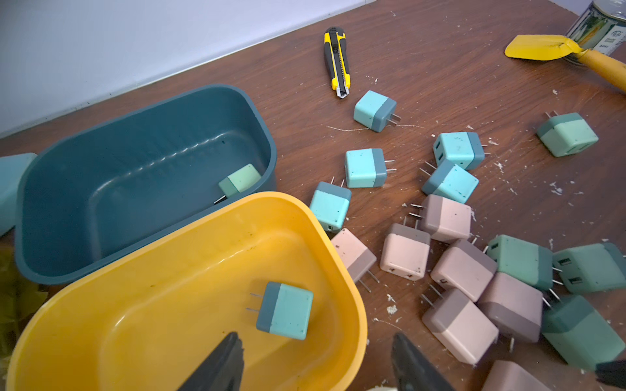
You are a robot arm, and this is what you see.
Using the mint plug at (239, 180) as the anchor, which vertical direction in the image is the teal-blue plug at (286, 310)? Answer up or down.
down
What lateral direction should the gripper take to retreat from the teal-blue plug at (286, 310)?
right
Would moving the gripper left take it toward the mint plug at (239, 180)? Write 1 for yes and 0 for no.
1
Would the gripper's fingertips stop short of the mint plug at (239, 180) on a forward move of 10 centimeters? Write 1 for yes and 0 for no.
1
